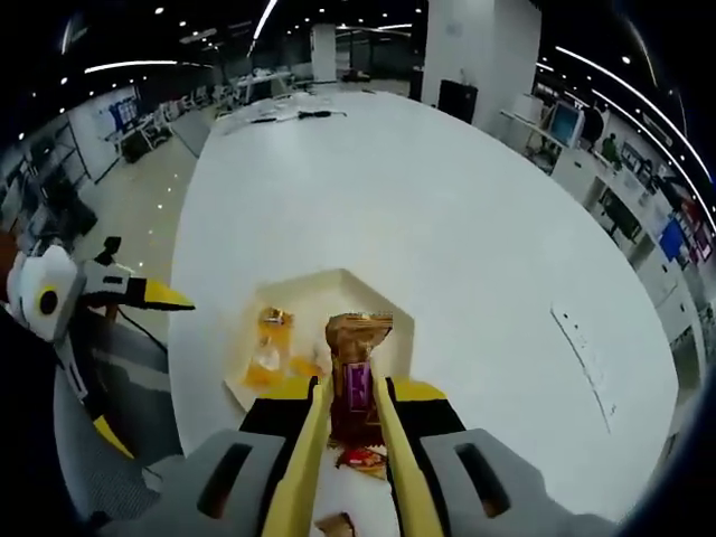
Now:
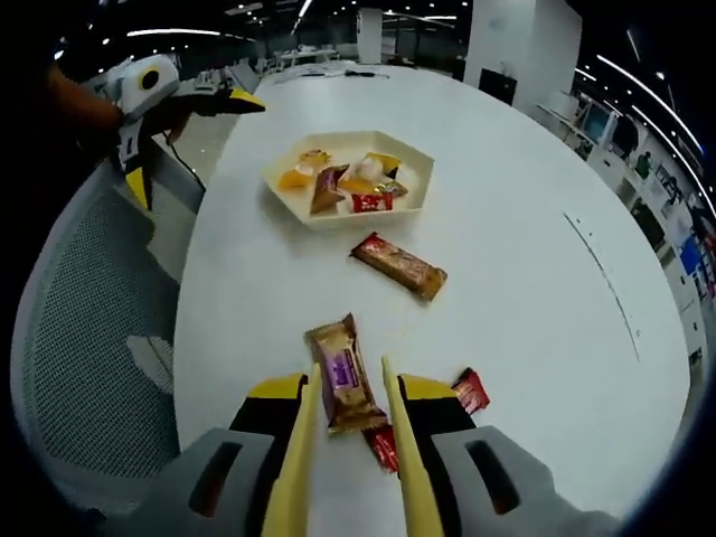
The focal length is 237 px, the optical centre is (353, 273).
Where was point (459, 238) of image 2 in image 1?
hidden
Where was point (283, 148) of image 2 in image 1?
[234, 284]
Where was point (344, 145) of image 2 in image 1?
[305, 293]
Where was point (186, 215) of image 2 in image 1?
[157, 382]
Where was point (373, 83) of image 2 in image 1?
[329, 124]
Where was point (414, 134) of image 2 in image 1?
[384, 236]
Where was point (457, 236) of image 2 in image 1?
hidden
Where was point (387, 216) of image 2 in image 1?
hidden
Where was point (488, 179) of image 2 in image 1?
[473, 300]
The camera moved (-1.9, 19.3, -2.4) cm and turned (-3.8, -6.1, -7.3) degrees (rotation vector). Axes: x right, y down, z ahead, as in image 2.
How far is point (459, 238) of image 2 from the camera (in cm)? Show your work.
Match in image 1: hidden, so can't triangulate
Depth ≈ 24.0 cm
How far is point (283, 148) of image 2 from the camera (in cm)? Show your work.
Match in image 1: (234, 284)
Lens distortion: too large to triangulate
Depth ≈ 36.0 cm
